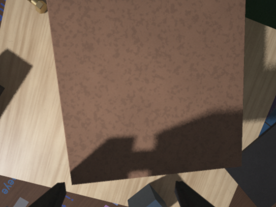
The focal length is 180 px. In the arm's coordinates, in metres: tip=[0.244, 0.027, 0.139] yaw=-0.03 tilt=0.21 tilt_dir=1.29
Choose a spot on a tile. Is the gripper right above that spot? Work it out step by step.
Tile: at (263, 168)
Going straight down, the gripper lands at: (117, 153)
Gap right in the image ≈ 0.230 m
Gap up in the image ≈ -0.029 m
Image right, in the arm's axes = (cos(yaw), sin(yaw)) = (cos(-0.03), sin(-0.03)) = (1.000, -0.030)
Image up, in the arm's axes = (-sin(yaw), cos(yaw)) = (0.030, 1.000)
Move = gap right * image right + gap up * image up = 0.230 * (1.000, -0.030) + (-0.029) * (0.030, 1.000) = (0.229, -0.036) m
New position = tip + move = (0.244, 0.027) + (0.229, -0.036) = (0.473, -0.009) m
Length of the move = sqrt(0.229^2 + (-0.036)^2) = 0.232 m
Lined up (within 0.02 m)? 0.232 >= 0.02, so no
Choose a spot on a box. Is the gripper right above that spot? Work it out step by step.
Box: at (149, 84)
Going straight down, the gripper lands at: (117, 153)
Gap right in the image ≈ 0.026 m
Gap up in the image ≈ 0.096 m
Image right, in the arm's axes = (cos(yaw), sin(yaw)) = (cos(-0.03), sin(-0.03)) = (1.000, -0.030)
Image up, in the arm's axes = (-sin(yaw), cos(yaw)) = (0.030, 1.000)
Move = gap right * image right + gap up * image up = 0.026 * (1.000, -0.030) + 0.096 * (0.030, 1.000) = (0.029, 0.095) m
New position = tip + move = (0.244, 0.027) + (0.029, 0.095) = (0.273, 0.122) m
Length of the move = sqrt(0.029^2 + 0.095^2) = 0.099 m
Lined up (within 0.02 m)? 0.099 >= 0.02, so no
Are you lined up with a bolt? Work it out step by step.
Bolt: at (38, 5)
Going straight down, the gripper lands at: (117, 153)
Gap right in the image ≈ -0.094 m
Gap up in the image ≈ 0.194 m
Image right, in the arm's axes = (cos(yaw), sin(yaw)) = (cos(-0.03), sin(-0.03)) = (1.000, -0.030)
Image up, in the arm's axes = (-sin(yaw), cos(yaw)) = (0.030, 1.000)
Move = gap right * image right + gap up * image up = -0.094 * (1.000, -0.030) + 0.194 * (0.030, 1.000) = (-0.088, 0.197) m
New position = tip + move = (0.244, 0.027) + (-0.088, 0.197) = (0.156, 0.224) m
Length of the move = sqrt((-0.088)^2 + 0.197^2) = 0.216 m
Lined up (within 0.02 m)? 0.216 >= 0.02, so no
